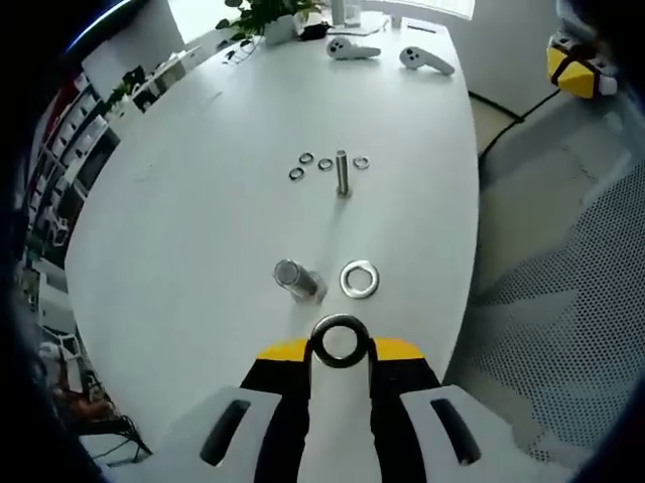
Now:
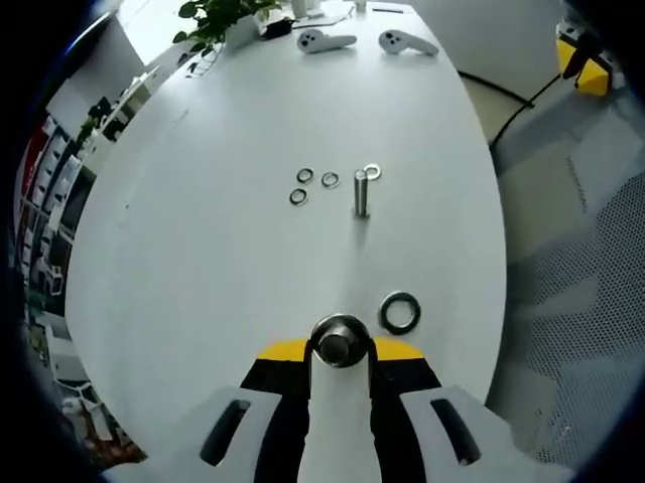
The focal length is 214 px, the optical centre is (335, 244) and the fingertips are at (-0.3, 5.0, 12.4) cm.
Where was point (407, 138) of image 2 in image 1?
[402, 140]
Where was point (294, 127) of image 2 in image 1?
[307, 120]
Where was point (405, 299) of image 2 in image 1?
[367, 268]
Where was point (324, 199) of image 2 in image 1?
[317, 179]
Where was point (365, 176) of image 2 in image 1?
[347, 156]
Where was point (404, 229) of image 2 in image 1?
[379, 212]
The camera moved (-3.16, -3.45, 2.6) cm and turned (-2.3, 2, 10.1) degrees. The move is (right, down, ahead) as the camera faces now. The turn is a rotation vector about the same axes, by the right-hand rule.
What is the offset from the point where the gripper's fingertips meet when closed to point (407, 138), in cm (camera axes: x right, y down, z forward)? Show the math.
Same point in image 1: (402, 140)
Lens distortion: too large to triangulate
Estimated depth ~ 21.9 cm
Right of the camera ~ 8.5 cm
Down from the camera ~ -12.6 cm
From the fingertips = (right, down, depth) - fingertips = (8.5, -12.6, 21.9) - (-0.3, 5.0, 12.4) = (8.8, -17.6, 9.5) cm
Between the fingers? no
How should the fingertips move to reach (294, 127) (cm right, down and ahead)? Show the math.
Same point in image 1: (307, 120)
Lens distortion: too large to triangulate
Estimated depth ~ 24.5 cm
Right of the camera ~ -5.3 cm
Down from the camera ~ -15.4 cm
From the fingertips = (right, down, depth) - fingertips = (-5.3, -15.4, 24.5) - (-0.3, 5.0, 12.4) = (-5.0, -20.4, 12.1) cm
Between the fingers? no
